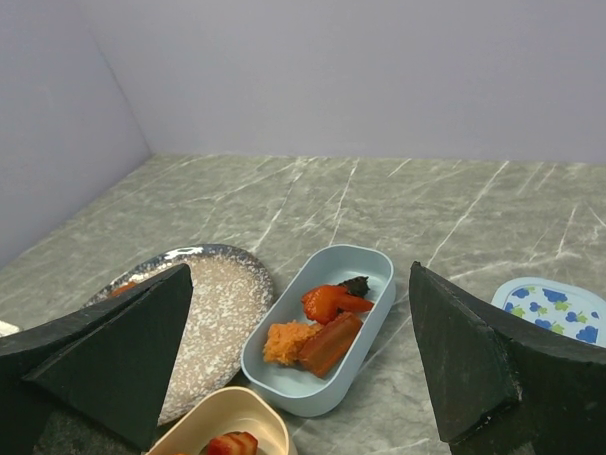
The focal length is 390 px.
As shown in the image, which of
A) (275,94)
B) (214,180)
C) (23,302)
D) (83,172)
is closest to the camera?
(23,302)

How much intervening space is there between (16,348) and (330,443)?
1.029 feet

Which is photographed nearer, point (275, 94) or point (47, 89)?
point (275, 94)

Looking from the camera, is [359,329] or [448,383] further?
[359,329]

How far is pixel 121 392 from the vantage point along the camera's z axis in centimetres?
9.7

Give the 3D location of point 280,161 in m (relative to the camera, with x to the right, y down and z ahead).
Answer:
(-0.044, -0.128, 0.768)

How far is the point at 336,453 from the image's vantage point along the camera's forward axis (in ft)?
1.060

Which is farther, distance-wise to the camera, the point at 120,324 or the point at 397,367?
the point at 397,367

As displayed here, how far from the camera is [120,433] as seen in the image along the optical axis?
0.097 m

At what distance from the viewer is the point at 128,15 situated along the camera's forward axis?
762 mm

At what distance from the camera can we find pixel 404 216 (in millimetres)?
542

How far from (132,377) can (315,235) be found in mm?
461

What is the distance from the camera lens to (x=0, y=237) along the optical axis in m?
0.733

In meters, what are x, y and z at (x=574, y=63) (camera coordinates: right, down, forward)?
(0.338, -0.204, 0.477)

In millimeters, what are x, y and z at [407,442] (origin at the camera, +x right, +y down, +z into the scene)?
(85, 174, 316)

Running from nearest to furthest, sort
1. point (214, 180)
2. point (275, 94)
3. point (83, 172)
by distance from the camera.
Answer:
point (275, 94) → point (214, 180) → point (83, 172)

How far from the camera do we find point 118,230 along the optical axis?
71.2 centimetres

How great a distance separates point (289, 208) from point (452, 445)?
0.539m

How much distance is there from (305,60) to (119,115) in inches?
19.80

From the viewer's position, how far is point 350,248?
0.459 metres

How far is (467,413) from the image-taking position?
9.2cm

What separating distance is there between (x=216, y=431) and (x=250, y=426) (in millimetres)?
31

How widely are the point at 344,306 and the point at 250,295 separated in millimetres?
132
